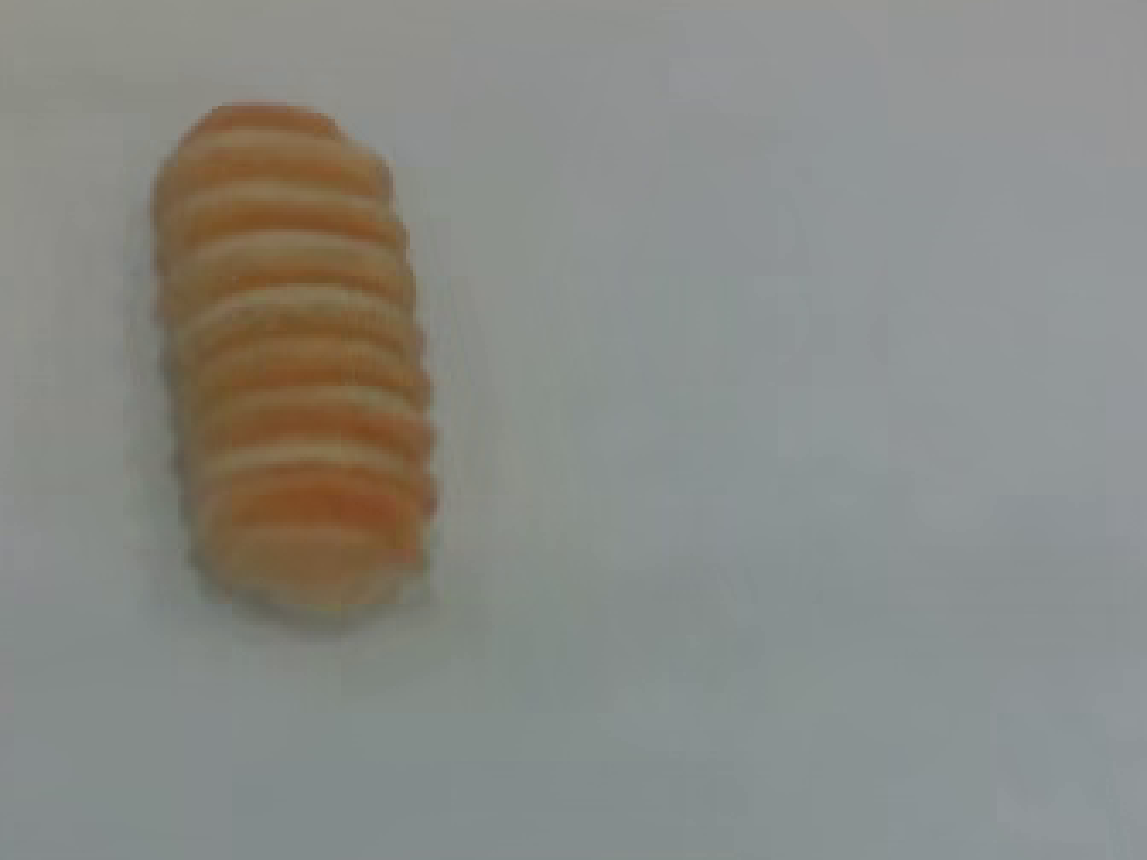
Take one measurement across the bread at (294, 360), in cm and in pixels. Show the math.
Physical span ≈ 6.4 cm
Edge pixels: (167, 377), (425, 343)
Span in the image = √((425 − 167)² + (377 − 343)²) = 260 px
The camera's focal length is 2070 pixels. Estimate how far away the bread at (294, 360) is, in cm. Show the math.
Distance from the camera = focal length × physical span ÷ span in the image = 2070 × 6.4 ÷ 260 = 51.0 cm
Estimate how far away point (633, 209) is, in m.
0.574
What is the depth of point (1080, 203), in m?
0.581
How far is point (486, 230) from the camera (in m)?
0.568
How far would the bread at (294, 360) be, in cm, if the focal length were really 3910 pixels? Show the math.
Distance from the camera = focal length × physical span ÷ span in the image = 3910 × 6.4 ÷ 260 = 96.2 cm
